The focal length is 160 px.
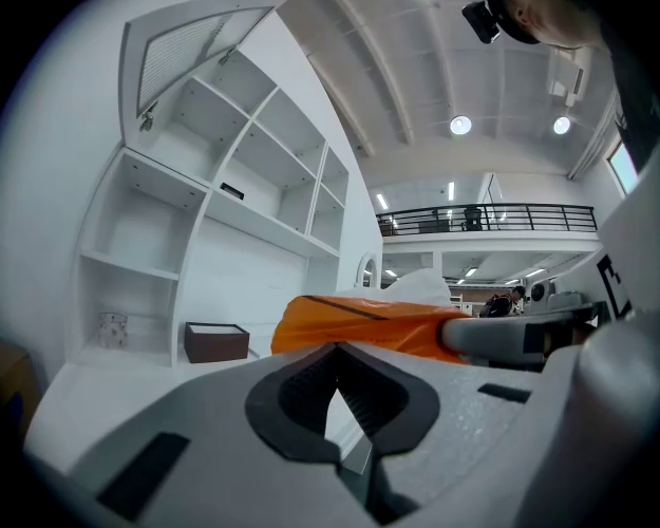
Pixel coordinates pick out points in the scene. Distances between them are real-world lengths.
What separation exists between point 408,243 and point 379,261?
2.022 m

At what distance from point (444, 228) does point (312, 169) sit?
4184 millimetres

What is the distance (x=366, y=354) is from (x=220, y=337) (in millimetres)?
536

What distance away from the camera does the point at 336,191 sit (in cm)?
103.7

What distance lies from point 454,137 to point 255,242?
5.167 m

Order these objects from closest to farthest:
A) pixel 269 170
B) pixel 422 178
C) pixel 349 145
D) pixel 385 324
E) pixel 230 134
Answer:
1. pixel 385 324
2. pixel 230 134
3. pixel 269 170
4. pixel 349 145
5. pixel 422 178

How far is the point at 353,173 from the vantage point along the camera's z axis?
1.672m

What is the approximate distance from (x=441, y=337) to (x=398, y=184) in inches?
219.68

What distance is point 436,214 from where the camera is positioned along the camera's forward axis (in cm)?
373.3

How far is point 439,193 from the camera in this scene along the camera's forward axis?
4358 millimetres

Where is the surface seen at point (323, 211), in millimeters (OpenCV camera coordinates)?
(-43, -353, 1043)

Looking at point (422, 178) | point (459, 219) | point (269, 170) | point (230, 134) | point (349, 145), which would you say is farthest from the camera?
point (422, 178)

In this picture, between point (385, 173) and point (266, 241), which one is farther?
point (385, 173)

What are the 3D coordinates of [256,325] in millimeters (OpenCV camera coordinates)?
(-372, 310, 732)

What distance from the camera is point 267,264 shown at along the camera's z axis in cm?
80.0

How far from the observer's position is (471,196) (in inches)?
152.33

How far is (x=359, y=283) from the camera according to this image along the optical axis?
5.374 ft

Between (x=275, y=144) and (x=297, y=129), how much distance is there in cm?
34.0

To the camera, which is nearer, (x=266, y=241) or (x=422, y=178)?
(x=266, y=241)

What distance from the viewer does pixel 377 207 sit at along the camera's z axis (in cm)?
523.7

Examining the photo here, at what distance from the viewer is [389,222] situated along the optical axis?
14.795 ft

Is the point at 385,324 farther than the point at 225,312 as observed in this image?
No

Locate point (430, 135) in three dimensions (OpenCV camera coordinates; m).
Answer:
(2.573, -3.336, 3.042)
